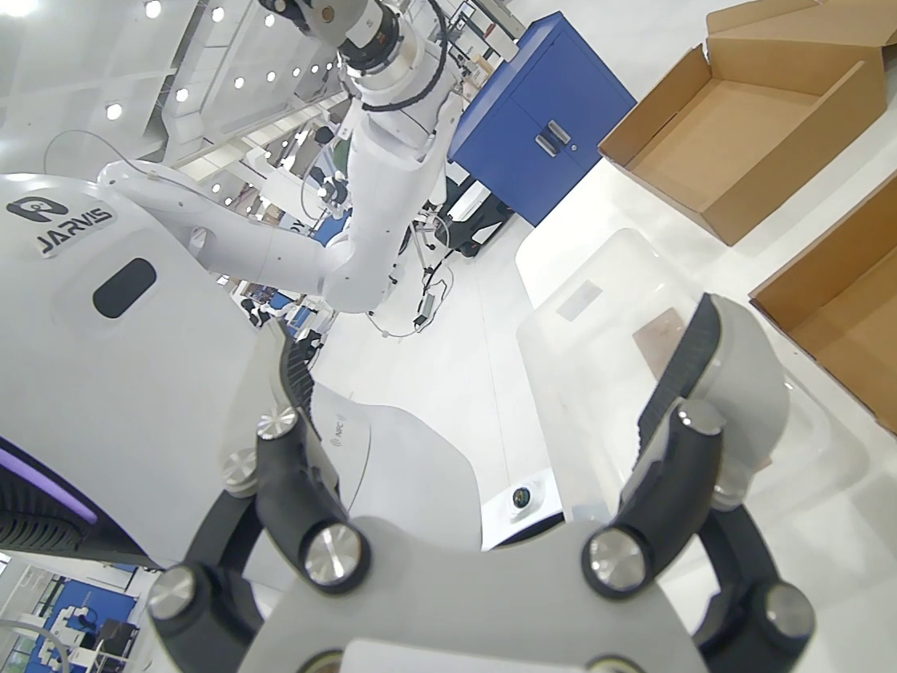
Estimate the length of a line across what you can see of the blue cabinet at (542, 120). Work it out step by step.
True size: about 63.7 cm
Edge pixels: (489, 188), (595, 54)
Size in the image = sqrt((595 - 489)^2 + (188 - 54)^2) = 171 px
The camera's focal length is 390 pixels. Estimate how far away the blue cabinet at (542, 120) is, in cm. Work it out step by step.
Depth = focal length * true size / size in the image = 390 * 63.7 / 171 = 145.3 cm
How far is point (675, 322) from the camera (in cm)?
43.7
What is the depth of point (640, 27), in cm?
276.7
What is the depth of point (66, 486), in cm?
23.1
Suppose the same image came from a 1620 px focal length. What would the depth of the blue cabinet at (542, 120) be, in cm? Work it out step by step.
Depth = focal length * true size / size in the image = 1620 * 63.7 / 171 = 603.5 cm
